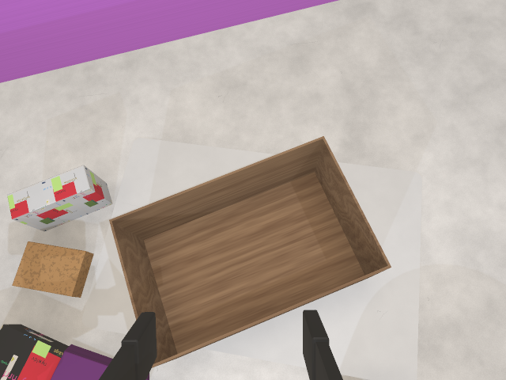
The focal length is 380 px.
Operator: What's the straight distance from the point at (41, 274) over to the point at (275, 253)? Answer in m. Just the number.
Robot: 0.265
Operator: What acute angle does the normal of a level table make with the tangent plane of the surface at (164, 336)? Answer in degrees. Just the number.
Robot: 0
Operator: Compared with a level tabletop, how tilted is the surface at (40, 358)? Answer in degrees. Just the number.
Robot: 0
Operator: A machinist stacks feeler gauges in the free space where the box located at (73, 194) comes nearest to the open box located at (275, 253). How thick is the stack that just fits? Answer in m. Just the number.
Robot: 0.061
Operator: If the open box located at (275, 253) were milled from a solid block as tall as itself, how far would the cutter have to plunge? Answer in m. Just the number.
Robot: 0.091
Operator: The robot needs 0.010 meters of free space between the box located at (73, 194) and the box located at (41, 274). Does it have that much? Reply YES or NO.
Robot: YES
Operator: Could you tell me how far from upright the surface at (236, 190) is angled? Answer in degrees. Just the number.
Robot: 0
